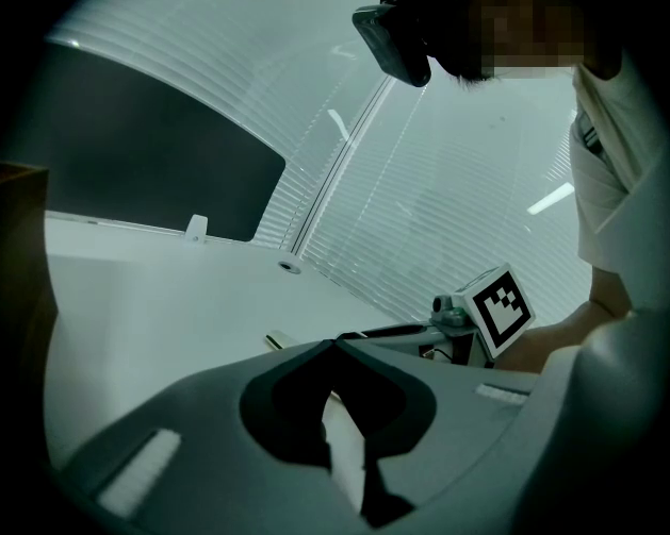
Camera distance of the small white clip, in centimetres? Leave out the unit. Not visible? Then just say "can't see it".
26.0
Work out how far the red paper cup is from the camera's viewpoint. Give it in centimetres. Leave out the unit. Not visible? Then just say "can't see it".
can't see it
